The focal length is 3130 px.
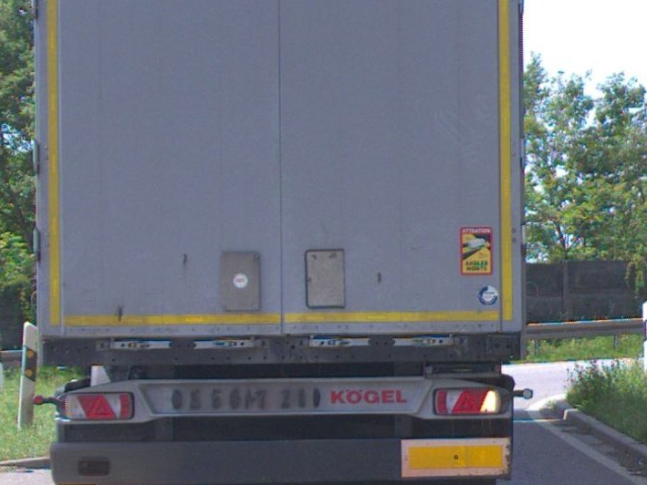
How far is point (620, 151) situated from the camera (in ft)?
234

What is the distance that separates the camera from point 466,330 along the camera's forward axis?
1610 centimetres

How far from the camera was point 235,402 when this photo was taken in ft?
53.6

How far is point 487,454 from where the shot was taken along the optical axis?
16194 mm

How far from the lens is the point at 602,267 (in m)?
64.5

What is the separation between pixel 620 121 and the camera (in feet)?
234

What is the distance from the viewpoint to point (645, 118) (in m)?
71.1

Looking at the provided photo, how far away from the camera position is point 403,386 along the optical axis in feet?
64.9

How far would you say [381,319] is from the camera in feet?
52.9
